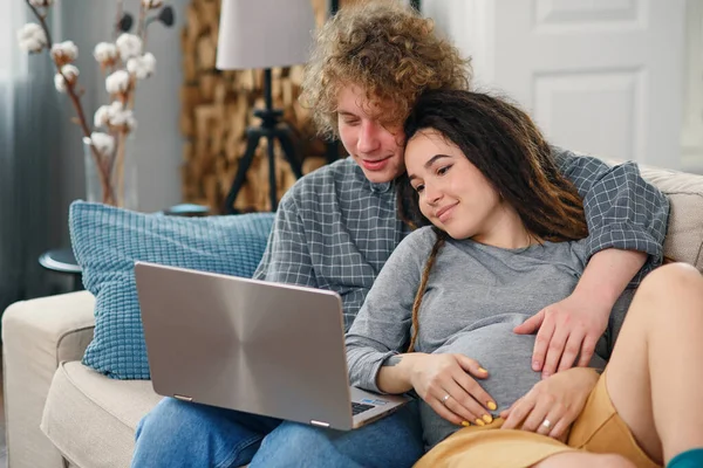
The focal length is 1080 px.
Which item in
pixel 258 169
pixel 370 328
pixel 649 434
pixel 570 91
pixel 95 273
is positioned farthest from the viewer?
pixel 258 169

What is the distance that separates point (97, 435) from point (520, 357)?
81 cm

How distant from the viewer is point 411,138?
1727mm

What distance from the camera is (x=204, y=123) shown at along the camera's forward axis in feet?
12.8

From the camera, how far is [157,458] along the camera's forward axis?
155 centimetres

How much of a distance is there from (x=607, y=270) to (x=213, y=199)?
2.57 meters

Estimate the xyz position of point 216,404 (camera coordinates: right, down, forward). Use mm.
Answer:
(-189, 238, 1511)

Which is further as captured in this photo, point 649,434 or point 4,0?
point 4,0

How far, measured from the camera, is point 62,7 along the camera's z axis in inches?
136

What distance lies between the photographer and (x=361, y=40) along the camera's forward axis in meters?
1.83

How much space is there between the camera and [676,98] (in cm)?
305

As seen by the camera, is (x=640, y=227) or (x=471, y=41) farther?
(x=471, y=41)

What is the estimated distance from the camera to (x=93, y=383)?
198 cm

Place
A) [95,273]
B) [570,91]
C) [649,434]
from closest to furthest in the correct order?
[649,434] → [95,273] → [570,91]

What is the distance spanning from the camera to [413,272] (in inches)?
66.5

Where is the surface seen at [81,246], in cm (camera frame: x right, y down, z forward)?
(-54, 2, 217)

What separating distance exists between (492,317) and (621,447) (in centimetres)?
30

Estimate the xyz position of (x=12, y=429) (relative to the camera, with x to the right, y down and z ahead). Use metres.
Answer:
(-0.71, 0.41, 2.26)

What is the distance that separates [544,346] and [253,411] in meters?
0.41

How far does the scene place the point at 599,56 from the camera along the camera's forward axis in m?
3.02

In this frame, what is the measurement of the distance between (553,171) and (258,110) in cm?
159

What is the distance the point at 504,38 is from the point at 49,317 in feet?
4.97

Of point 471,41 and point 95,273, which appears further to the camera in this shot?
point 471,41
